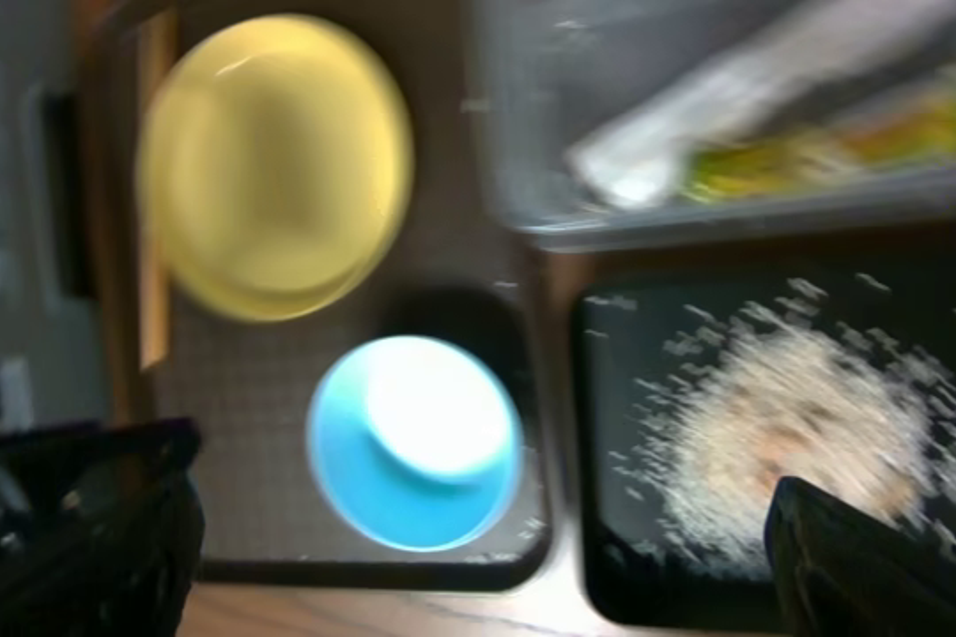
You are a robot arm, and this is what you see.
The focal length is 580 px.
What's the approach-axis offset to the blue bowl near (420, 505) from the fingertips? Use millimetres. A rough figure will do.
Along the tool axis, the blue bowl sits beyond the tool tip by 196 mm.
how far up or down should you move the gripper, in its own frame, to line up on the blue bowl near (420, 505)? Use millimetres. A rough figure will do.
In gripper coordinates, the vertical correction needed to align with the blue bowl near (420, 505) is 177 mm down.
